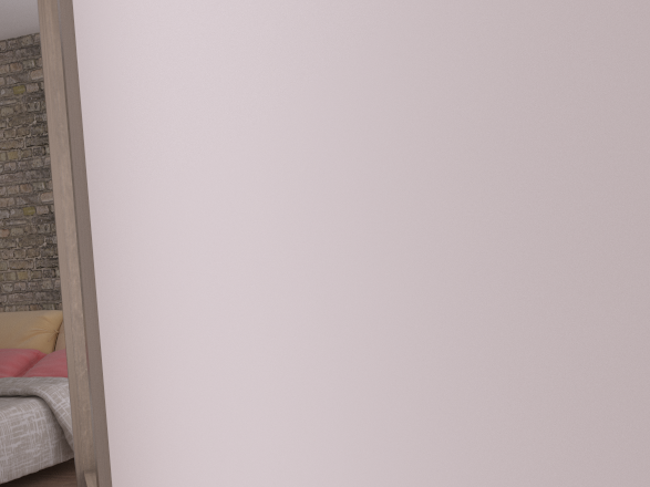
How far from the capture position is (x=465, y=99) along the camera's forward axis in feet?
1.02

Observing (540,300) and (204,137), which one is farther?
(204,137)

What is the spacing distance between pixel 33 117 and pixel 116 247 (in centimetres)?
674

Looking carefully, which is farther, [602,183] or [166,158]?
[166,158]

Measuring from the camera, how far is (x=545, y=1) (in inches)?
10.3

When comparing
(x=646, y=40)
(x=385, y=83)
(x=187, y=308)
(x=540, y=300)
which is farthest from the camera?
(x=187, y=308)

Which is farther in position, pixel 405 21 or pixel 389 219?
pixel 389 219

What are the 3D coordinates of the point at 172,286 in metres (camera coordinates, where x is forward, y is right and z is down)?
(0.99, -0.16, 0.04)

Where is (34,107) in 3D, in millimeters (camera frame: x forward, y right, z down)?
(7932, -2369, -1108)

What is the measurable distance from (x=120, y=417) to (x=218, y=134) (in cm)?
124

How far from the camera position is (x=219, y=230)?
0.72 metres

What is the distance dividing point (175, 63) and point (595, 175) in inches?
26.0

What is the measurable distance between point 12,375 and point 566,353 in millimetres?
7457

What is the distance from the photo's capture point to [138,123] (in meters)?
1.16

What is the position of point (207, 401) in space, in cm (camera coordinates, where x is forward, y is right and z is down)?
(83, -10, 13)

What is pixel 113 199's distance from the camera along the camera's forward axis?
1586 millimetres

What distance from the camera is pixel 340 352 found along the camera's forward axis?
0.46 meters

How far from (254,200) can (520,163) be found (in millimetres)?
339

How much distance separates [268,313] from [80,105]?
1760 mm

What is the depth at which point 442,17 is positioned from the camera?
323 mm

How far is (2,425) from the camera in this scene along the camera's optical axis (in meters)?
5.74

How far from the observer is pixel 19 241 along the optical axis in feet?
26.4

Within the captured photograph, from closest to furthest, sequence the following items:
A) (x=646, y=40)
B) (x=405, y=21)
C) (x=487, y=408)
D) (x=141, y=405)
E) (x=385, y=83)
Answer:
1. (x=646, y=40)
2. (x=487, y=408)
3. (x=405, y=21)
4. (x=385, y=83)
5. (x=141, y=405)
